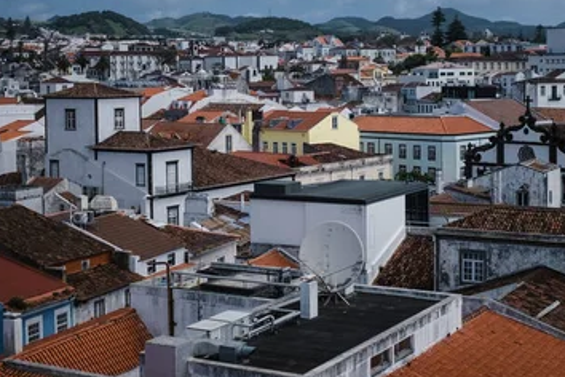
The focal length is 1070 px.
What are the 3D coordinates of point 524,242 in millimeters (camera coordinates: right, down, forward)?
(5314, 1180, 23325)

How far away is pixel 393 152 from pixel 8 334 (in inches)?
2051

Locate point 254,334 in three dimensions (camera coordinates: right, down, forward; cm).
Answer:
(-45, 235, 1742)

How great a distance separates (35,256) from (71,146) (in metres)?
20.9

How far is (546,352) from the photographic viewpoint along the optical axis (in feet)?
61.3

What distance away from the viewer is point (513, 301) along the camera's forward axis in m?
21.2

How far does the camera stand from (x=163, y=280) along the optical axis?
2275cm

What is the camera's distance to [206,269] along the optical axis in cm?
2443

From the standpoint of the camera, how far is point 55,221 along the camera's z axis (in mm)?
30779

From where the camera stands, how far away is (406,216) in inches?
1154

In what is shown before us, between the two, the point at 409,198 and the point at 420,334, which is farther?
the point at 409,198

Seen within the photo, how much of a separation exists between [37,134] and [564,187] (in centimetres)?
3033

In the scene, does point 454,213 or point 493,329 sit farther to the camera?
point 454,213

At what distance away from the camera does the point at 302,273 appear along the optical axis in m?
23.6

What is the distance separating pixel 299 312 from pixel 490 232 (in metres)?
6.92

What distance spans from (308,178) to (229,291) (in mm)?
32479

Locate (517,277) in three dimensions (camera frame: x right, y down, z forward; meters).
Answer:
(5.15, 1.94, 23.27)

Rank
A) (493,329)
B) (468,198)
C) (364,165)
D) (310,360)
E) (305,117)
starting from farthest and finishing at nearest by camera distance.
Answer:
(305,117) > (364,165) > (468,198) > (493,329) > (310,360)

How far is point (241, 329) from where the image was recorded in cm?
1754

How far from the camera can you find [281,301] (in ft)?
63.7

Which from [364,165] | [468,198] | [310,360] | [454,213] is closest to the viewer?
[310,360]

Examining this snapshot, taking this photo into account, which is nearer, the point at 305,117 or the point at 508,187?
the point at 508,187

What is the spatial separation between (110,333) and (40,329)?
5.01 meters
